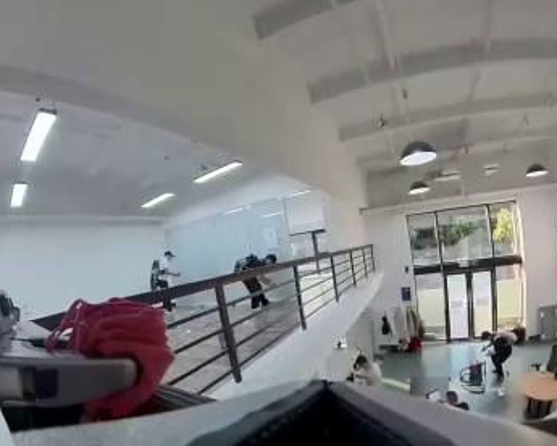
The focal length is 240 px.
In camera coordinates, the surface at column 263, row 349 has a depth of 7.0 feet.
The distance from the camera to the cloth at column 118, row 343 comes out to 0.5 feet.
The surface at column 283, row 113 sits 10.0 feet from the camera.
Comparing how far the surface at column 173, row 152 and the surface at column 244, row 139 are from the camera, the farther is the surface at column 173, row 152.
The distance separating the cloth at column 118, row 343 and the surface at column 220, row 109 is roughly 7.2 feet.
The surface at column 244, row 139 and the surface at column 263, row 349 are 6.5 feet apart.
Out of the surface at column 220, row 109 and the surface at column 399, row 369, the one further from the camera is the surface at column 399, row 369.
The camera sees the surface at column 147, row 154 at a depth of 16.3 feet.
